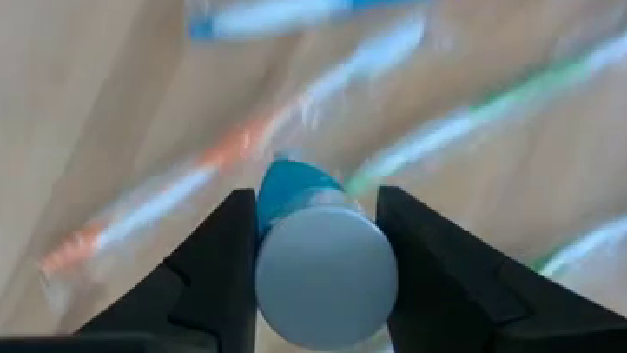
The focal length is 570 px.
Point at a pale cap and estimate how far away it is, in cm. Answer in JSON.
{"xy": [323, 275], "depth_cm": 8.2}
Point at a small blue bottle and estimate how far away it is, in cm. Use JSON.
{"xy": [301, 206], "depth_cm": 8.6}
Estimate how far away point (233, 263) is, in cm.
7.3
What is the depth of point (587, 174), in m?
0.238
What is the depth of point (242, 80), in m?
0.244
